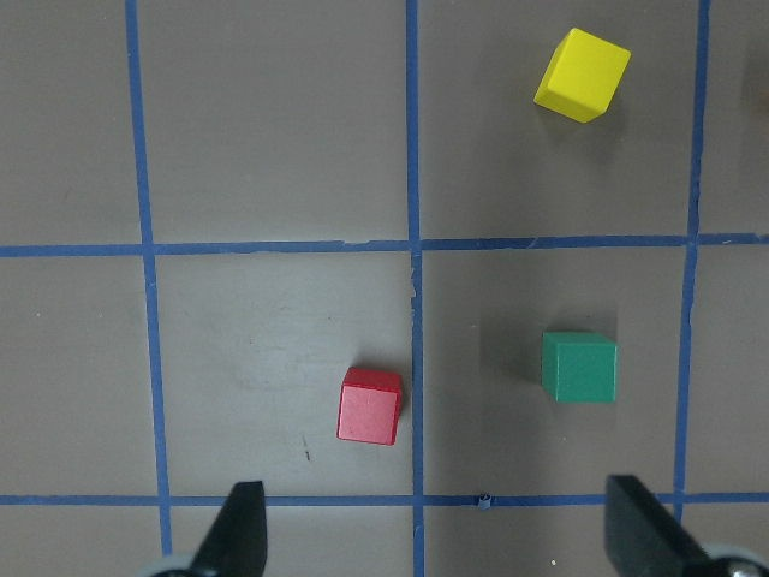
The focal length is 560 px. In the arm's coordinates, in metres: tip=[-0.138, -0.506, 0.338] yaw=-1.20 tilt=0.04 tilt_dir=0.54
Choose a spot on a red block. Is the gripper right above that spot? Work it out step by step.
Red block: at (369, 403)
Spot straight below the gripper: (407, 326)
Offset right in the image ≈ -0.033 m
Offset up in the image ≈ -0.057 m
Image right, in the arm's axes = (cos(yaw), sin(yaw)) = (cos(-1.20), sin(-1.20)) = (0.362, -0.932)
Image up, in the arm's axes = (-sin(yaw), cos(yaw)) = (0.932, 0.362)
Move = offset right × image right + offset up × image up = -0.033 × (0.362, -0.932) + (-0.057) × (0.932, 0.362) = (-0.065, 0.010) m
Goal = tip + move = (-0.138, -0.506) + (-0.065, 0.010) = (-0.203, -0.496) m
Distance to move = √((-0.065)² + 0.010²) = 0.066 m
Lined up (within 0.02 m)? 0.066 ≥ 0.02, so no
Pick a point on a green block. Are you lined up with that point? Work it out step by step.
Green block: at (578, 360)
Spot straight below the gripper: (407, 326)
Offset right in the image ≈ 0.136 m
Offset up in the image ≈ -0.023 m
Image right, in the arm's axes = (cos(yaw), sin(yaw)) = (cos(-1.20), sin(-1.20)) = (0.362, -0.932)
Image up, in the arm's axes = (-sin(yaw), cos(yaw)) = (0.932, 0.362)
Move = offset right × image right + offset up × image up = 0.136 × (0.362, -0.932) + (-0.023) × (0.932, 0.362) = (0.028, -0.135) m
Goal = tip + move = (-0.138, -0.506) + (0.028, -0.135) = (-0.110, -0.641) m
Distance to move = √(0.028² + (-0.135)²) = 0.138 m
Lined up (within 0.02 m)? 0.138 ≥ 0.02, so no
